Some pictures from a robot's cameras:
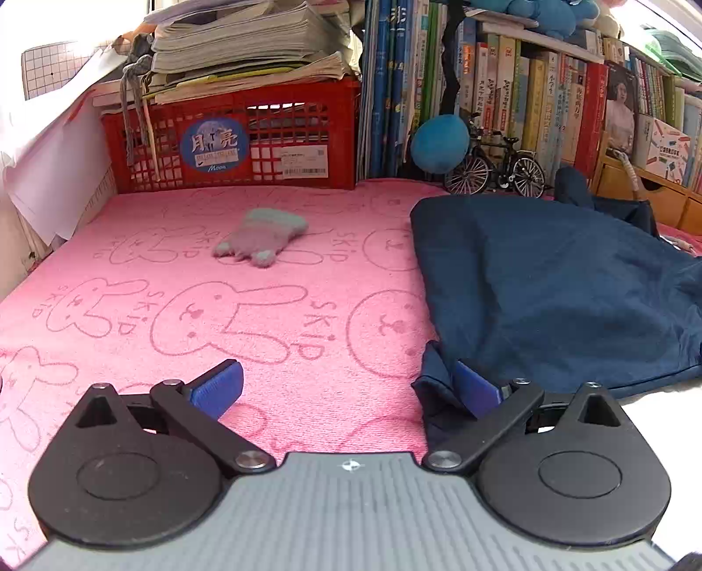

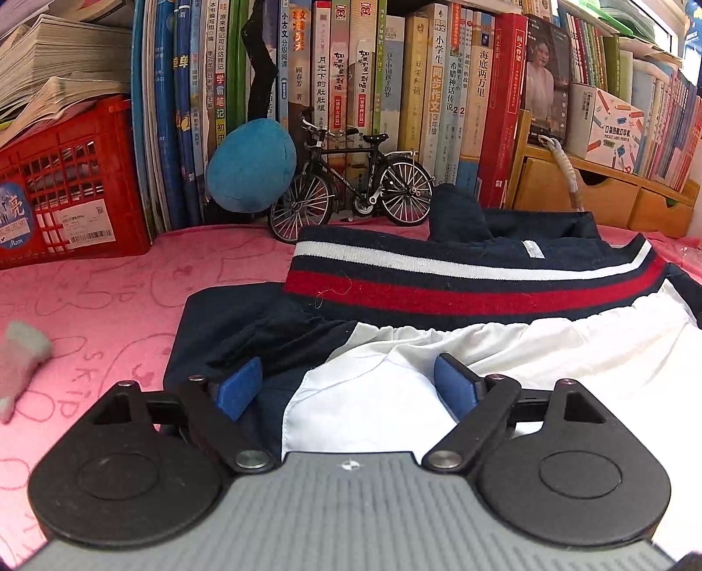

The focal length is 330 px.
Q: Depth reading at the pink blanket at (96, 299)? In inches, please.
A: 7.6 in
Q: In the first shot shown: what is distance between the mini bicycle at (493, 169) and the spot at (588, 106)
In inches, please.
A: 7.6 in
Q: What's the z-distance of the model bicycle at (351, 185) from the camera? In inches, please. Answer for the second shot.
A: 11.2 in
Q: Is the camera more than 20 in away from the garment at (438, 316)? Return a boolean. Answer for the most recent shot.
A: false
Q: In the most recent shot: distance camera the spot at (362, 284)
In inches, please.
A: 6.3 in
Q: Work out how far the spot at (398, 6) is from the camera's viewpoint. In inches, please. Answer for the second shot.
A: 8.8 in
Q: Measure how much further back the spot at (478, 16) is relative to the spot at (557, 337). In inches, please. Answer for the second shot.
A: 3.1 in
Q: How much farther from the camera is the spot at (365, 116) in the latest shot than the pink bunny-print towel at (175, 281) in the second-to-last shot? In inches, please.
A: 1.8 in
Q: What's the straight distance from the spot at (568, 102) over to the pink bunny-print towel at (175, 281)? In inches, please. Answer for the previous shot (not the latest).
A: 21.1 in
